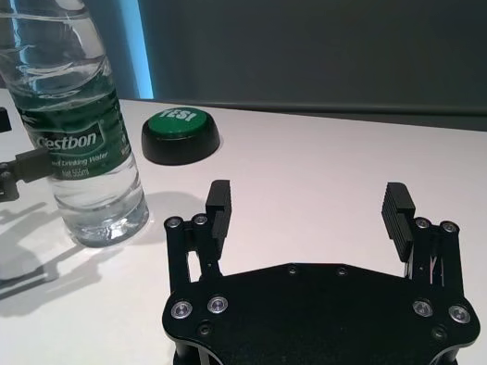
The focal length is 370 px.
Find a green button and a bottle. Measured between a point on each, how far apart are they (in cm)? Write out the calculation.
Green button: at (181, 121), depth ≈ 38.4 cm
Bottle: at (47, 44), depth ≈ 20.6 cm
Gap across the image ≈ 4.2 cm
Depth gap = 38.4 − 20.6 = 17.8 cm
Total distance = √(gap across the image² + depth gap²) = √(4.2² + 17.8²) = 18.3 cm
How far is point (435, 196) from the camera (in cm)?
32.9
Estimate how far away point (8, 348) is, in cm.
21.2
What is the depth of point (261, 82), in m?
0.744
